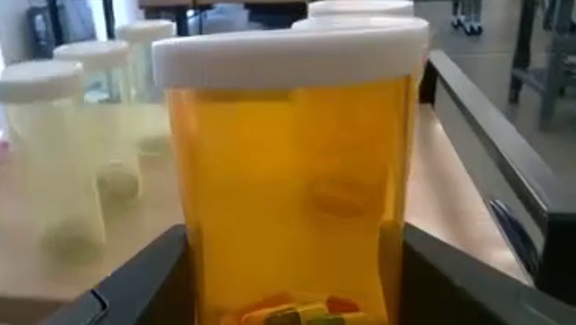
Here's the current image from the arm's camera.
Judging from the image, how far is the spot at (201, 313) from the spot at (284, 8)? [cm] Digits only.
305.9
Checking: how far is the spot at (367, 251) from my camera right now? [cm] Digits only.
8.9
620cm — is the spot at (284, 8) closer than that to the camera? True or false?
true
